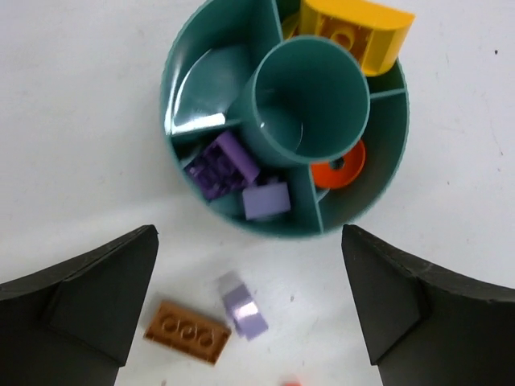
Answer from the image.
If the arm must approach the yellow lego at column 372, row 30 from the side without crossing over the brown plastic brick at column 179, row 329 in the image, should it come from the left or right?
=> right
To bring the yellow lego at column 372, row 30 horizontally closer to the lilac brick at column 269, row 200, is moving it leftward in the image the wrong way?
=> no
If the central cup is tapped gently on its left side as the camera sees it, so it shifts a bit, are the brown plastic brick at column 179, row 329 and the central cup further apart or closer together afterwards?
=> further apart
